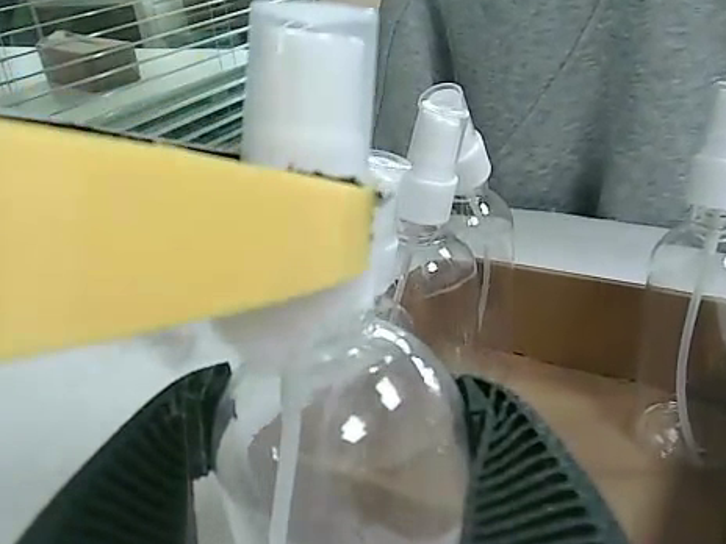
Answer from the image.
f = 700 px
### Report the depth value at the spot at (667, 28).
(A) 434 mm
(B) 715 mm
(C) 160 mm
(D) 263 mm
(A)

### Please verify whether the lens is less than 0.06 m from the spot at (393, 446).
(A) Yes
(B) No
(B)

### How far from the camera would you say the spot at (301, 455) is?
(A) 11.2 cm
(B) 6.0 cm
(A)

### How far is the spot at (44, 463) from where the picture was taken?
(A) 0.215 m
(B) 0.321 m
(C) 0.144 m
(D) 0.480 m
(B)

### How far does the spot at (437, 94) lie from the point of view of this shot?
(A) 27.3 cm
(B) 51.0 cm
(A)

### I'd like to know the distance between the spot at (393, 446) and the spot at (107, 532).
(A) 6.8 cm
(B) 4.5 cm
(B)

